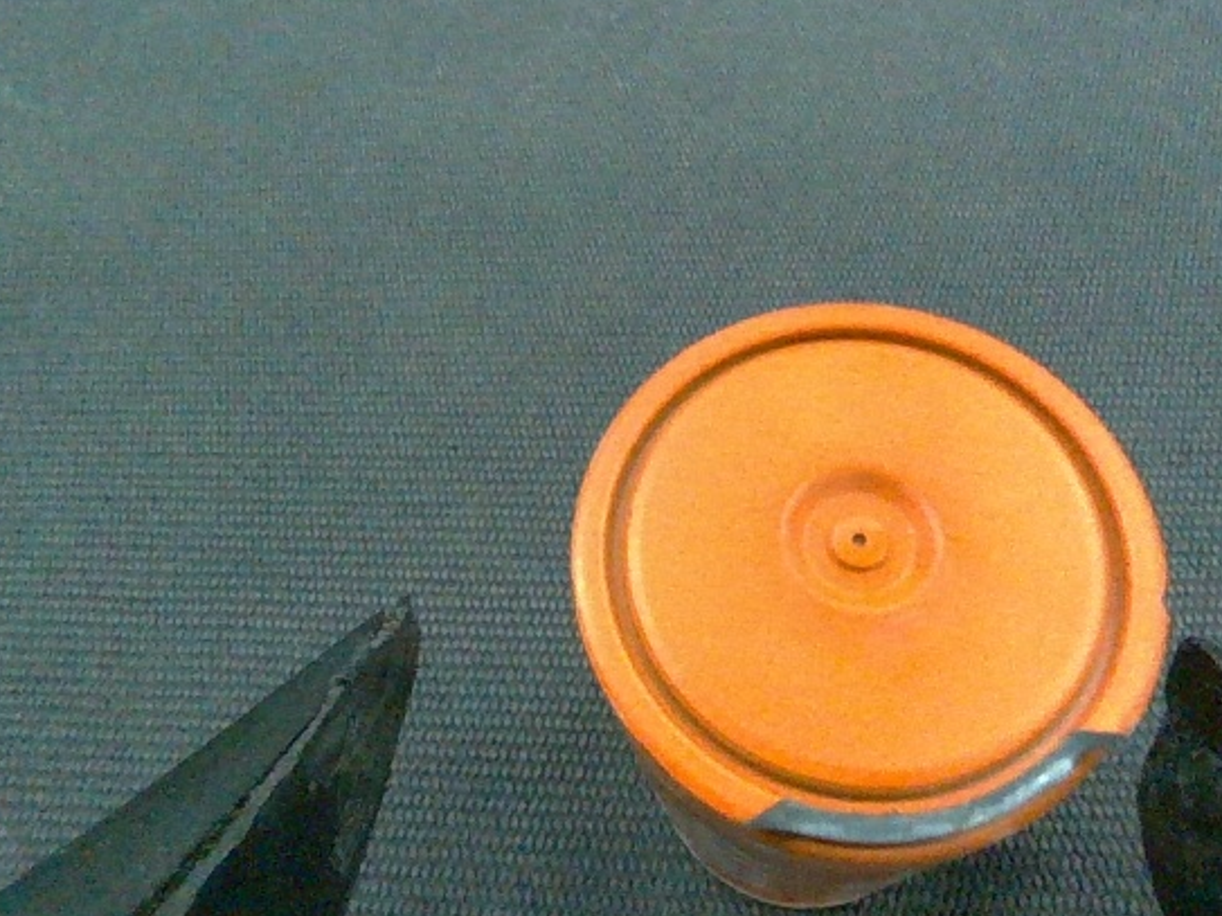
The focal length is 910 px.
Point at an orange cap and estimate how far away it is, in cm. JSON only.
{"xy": [872, 552], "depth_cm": 7.1}
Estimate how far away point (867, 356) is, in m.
0.08
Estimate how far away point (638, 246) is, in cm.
19.8
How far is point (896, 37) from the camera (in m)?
0.24
